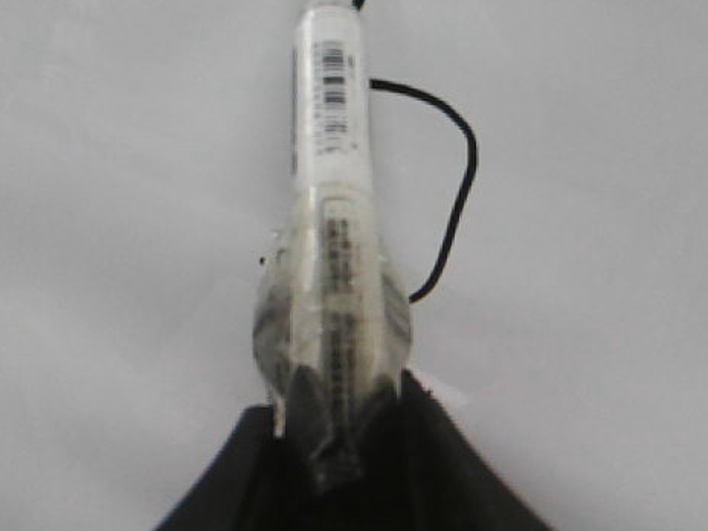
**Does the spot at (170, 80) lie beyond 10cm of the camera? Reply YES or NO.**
YES

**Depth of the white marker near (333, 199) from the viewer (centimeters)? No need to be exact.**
18cm

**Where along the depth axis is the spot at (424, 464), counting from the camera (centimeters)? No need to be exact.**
9cm

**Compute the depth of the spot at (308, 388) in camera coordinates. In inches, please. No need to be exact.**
5in

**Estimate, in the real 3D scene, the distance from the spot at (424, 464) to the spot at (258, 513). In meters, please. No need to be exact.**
0.02m

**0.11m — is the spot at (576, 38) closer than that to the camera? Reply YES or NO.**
NO

